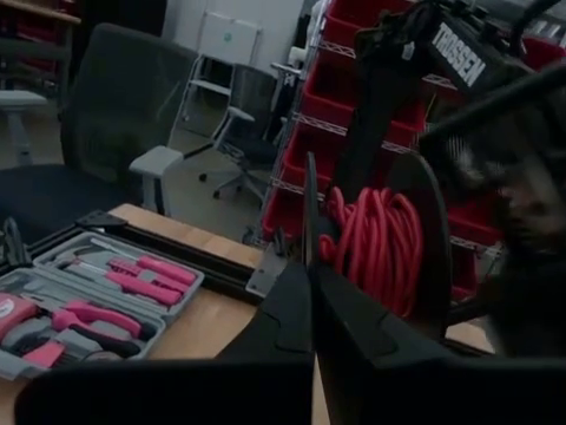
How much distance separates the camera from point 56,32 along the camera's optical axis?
10.900 ft

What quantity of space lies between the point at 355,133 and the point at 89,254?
0.411m

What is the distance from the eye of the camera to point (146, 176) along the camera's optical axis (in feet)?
3.591

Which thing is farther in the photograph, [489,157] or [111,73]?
[111,73]

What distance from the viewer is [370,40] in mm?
421

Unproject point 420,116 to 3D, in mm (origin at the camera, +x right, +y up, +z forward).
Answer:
(633, 443, 1761)

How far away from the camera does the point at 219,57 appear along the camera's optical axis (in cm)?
449.3

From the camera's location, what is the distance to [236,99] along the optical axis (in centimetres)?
328.7

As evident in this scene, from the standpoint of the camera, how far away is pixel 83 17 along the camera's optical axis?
11.056ft

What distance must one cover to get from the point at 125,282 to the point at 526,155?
49.7 cm

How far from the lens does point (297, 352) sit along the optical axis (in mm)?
60

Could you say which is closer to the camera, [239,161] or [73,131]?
[73,131]

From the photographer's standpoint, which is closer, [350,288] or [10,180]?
[350,288]

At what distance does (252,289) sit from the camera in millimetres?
590

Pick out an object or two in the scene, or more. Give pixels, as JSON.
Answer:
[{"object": "red cord", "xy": [380, 246]}]

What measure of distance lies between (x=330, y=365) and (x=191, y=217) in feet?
8.476

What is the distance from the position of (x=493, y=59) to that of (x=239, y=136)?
2990 millimetres

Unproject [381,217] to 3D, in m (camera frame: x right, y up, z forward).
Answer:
(0.032, -0.002, 0.125)
